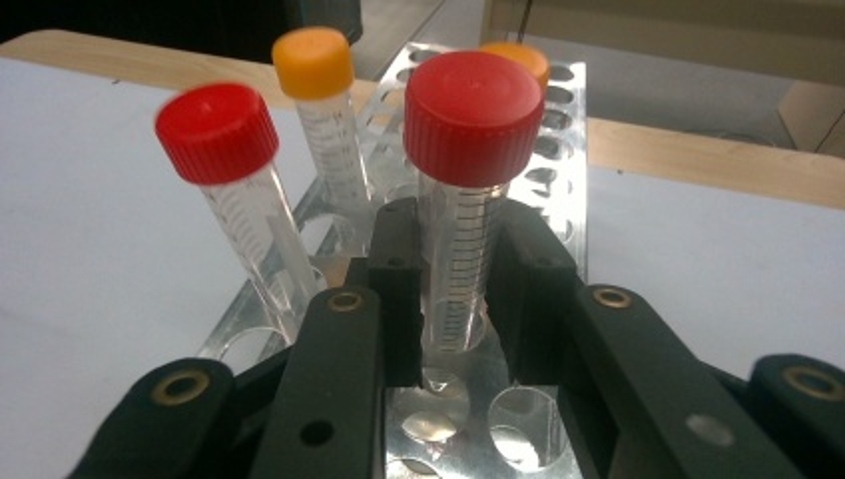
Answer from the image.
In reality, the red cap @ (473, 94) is 1.8 cm wide.
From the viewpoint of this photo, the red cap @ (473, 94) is 5.8 cm away.
